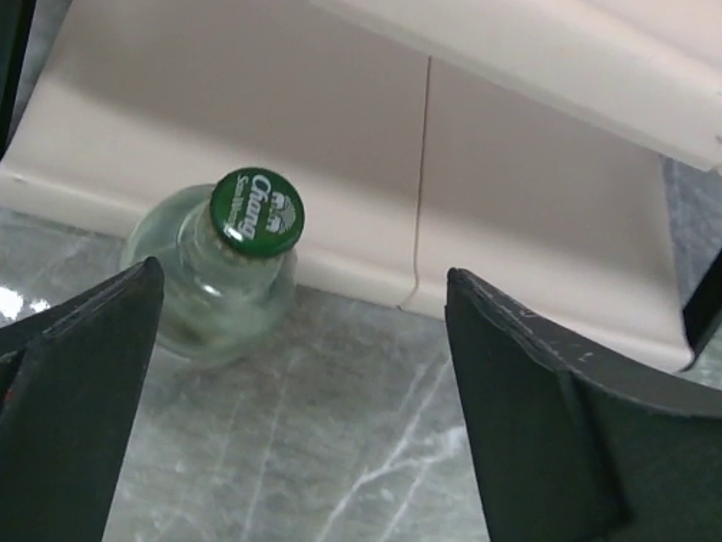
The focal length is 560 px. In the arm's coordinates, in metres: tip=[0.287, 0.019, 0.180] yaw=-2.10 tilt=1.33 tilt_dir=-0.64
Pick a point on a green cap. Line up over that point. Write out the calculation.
Green cap: pixel (255, 207)
Spot straight below the gripper: (249, 317)
Error right in the image: about -0.013 m
Error up in the image: about 0.019 m
Image right, in the arm's axes = (cos(yaw), sin(yaw)) = (cos(-2.10), sin(-2.10)) = (-0.505, -0.863)
Image up, in the arm's axes = (-sin(yaw), cos(yaw)) = (0.863, -0.505)
Move = error right * image right + error up * image up = -0.013 * (-0.505, -0.863) + 0.019 * (0.863, -0.505) = (0.023, 0.002) m
Target = tip + move = (0.287, 0.019) + (0.023, 0.002) = (0.310, 0.021) m
Length of the move = sqrt(0.023^2 + 0.002^2) = 0.023 m
Lined up before the move (within 0.02 m)? 0.023 >= 0.02, so no
